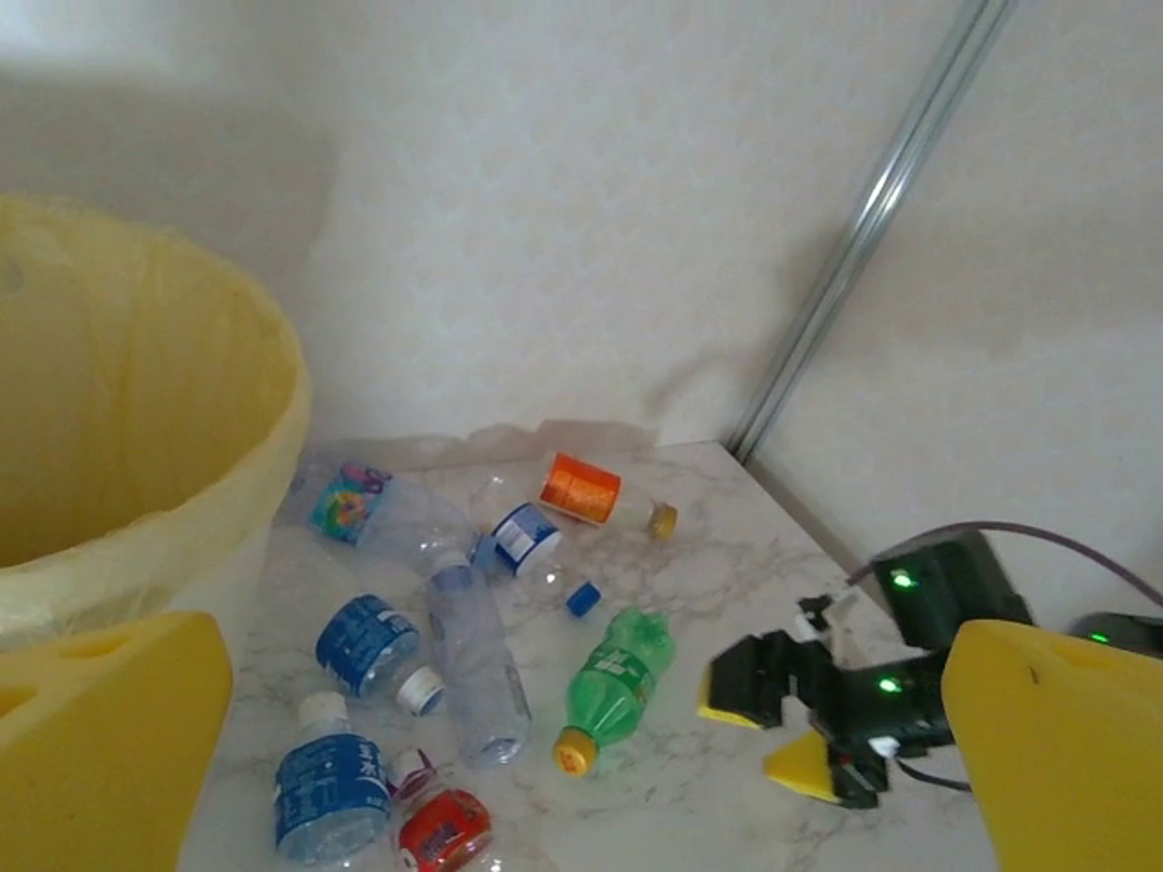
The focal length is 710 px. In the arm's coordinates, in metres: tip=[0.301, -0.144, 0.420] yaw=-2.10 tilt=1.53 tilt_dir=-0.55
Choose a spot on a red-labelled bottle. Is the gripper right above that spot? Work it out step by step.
Red-labelled bottle: at (446, 825)
Going straight down, the gripper lands: below the image
Offset right in the image ≈ 0.032 m
Offset up in the image ≈ 0.165 m
Image right, in the arm's axes = (cos(yaw), sin(yaw)) = (cos(-2.10), sin(-2.10)) = (-0.505, -0.863)
Image up, in the arm's axes = (-sin(yaw), cos(yaw)) = (0.863, -0.505)
Move = offset right · image right + offset up · image up = 0.032 · (-0.505, -0.863) + 0.165 · (0.863, -0.505) = (0.126, -0.111) m
Goal = tip + move = (0.301, -0.144) + (0.126, -0.111) = (0.427, -0.255) m
Length of the move = √(0.126² + (-0.111)²) = 0.168 m
Lined up (within 0.02 m)? 0.168 ≥ 0.02, so no
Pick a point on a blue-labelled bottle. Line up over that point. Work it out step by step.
Blue-labelled bottle: at (369, 640)
Going straight down, the gripper lands: below the image
Offset right in the image ≈ -0.044 m
Offset up in the image ≈ 0.278 m
Image right, in the arm's axes = (cos(yaw), sin(yaw)) = (cos(-2.10), sin(-2.10)) = (-0.505, -0.863)
Image up, in the arm's axes = (-sin(yaw), cos(yaw)) = (0.863, -0.505)
Move = offset right · image right + offset up · image up = -0.044 · (-0.505, -0.863) + 0.278 · (0.863, -0.505) = (0.262, -0.102) m
Goal = tip + move = (0.301, -0.144) + (0.262, -0.102) = (0.563, -0.246) m
Length of the move = √(0.262² + (-0.102)²) = 0.281 m
Lined up before the move (within 0.02 m)? 0.281 ≥ 0.02, so no
